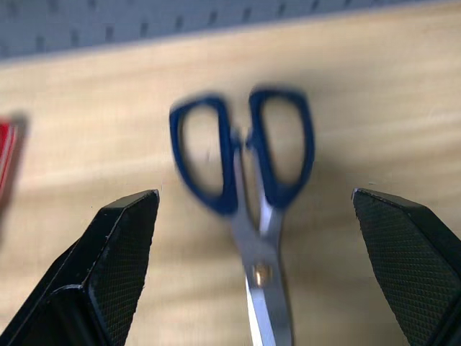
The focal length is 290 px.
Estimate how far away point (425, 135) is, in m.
0.181
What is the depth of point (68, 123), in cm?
19.8
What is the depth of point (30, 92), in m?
0.210
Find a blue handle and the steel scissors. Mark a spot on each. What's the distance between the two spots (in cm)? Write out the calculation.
Blue handle: pixel (281, 194), depth ≈ 16.2 cm
Steel scissors: pixel (258, 246), depth ≈ 15.5 cm
Offset in the image plane ≈ 3.1 cm
Depth offset = 16.2 − 15.5 = 0.7 cm
Total distance = √(offset in the image plane² + depth offset²) = √(3.1² + 0.7²) = 3.2 cm
